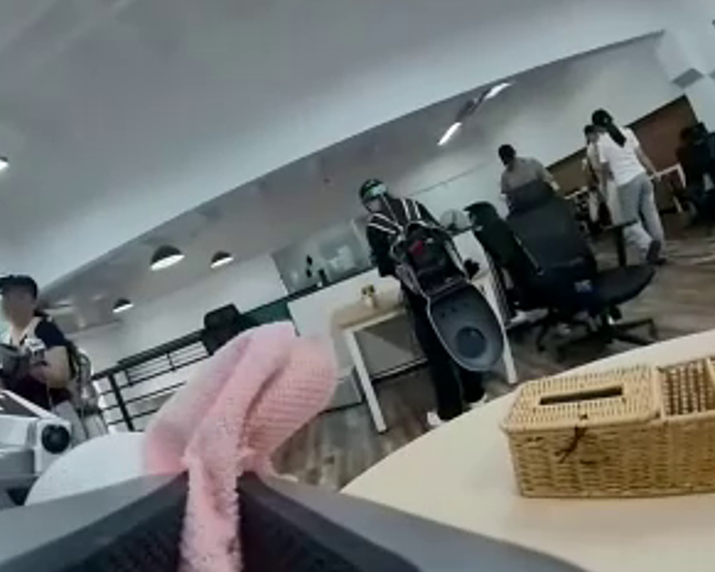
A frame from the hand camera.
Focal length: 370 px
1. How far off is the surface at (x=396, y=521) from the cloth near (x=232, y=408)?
about 0.06 metres
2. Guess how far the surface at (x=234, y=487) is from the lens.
about 0.09 metres
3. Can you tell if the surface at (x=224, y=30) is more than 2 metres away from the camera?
yep
